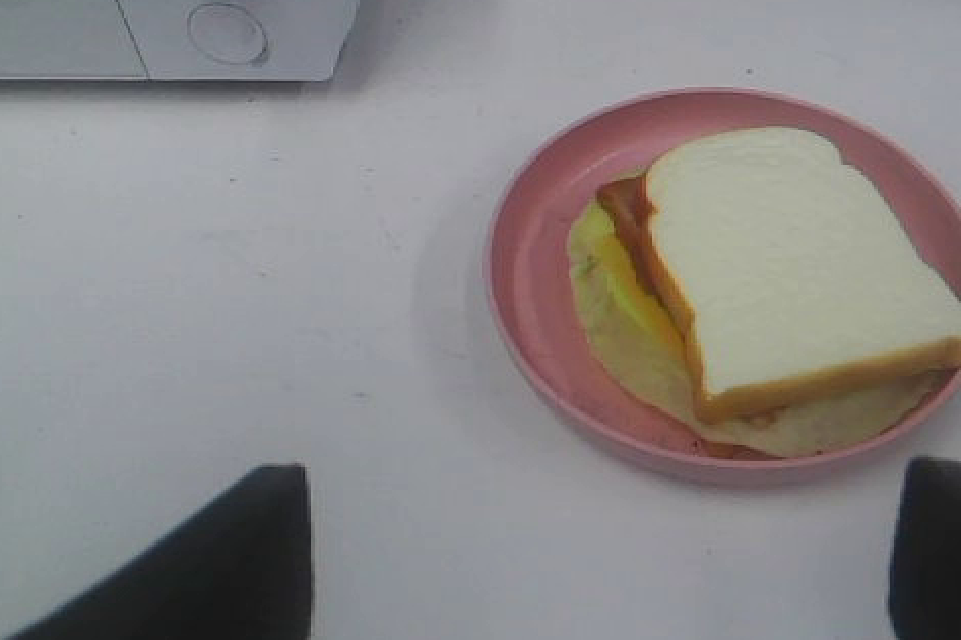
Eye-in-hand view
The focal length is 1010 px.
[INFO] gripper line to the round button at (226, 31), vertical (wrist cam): Up by 0.5 centimetres.
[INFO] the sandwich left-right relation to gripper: Right.
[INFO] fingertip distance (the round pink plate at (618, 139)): 38.2 centimetres.
